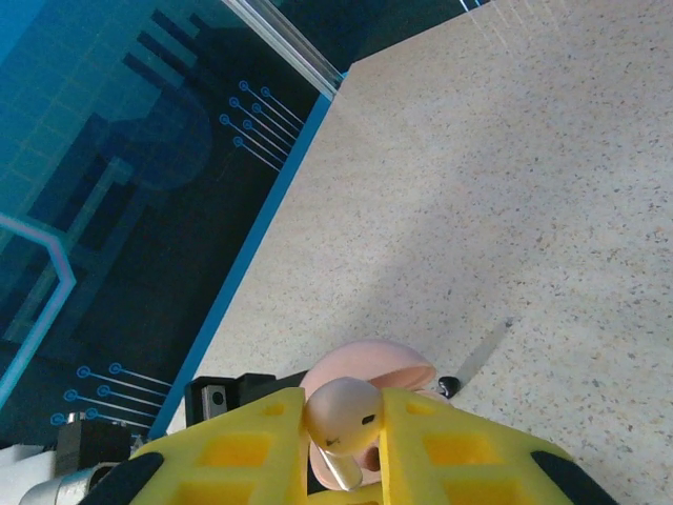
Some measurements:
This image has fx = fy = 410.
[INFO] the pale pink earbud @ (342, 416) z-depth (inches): 3.1
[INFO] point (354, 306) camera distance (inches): 17.6
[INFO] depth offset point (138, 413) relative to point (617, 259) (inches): 15.4
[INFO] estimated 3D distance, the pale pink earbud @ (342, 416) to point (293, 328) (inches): 17.2
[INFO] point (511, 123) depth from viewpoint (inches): 16.1
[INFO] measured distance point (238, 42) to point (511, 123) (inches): 21.0
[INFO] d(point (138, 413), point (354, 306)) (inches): 18.1
